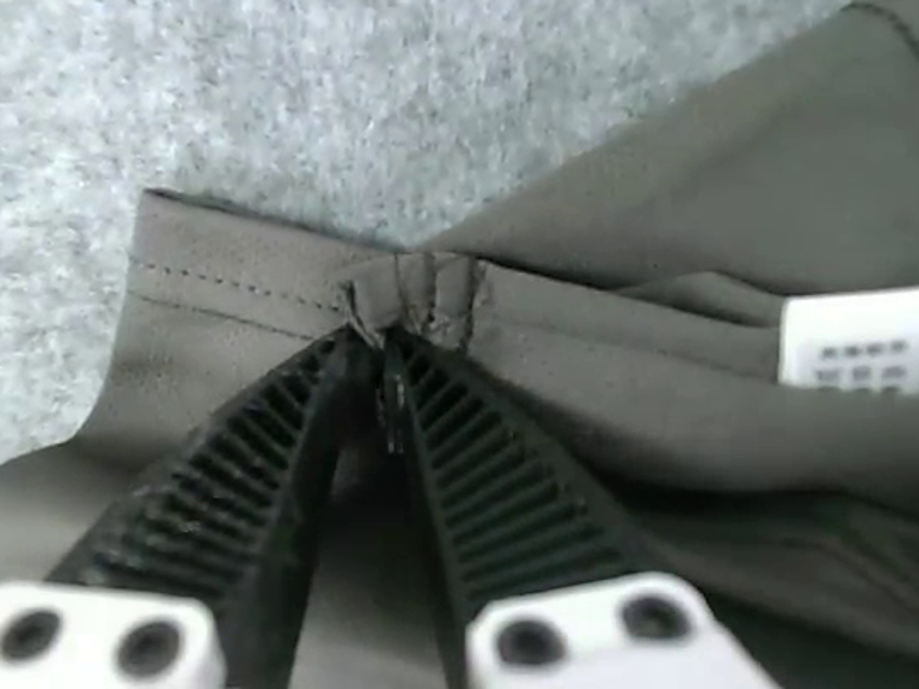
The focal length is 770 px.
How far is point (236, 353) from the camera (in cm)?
13.0
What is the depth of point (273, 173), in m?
0.124
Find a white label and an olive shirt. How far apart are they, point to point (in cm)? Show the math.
White label: pixel (858, 336), depth ≈ 11.5 cm
Olive shirt: pixel (677, 212), depth ≈ 11.8 cm
Offset in the image plane ≈ 3.1 cm
Depth offset = 11.8 - 11.5 = 0.3 cm
Straight-line distance = √(offset in the image plane² + depth offset²) = √(3.1² + 0.3²) = 3.1 cm
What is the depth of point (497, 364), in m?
0.125
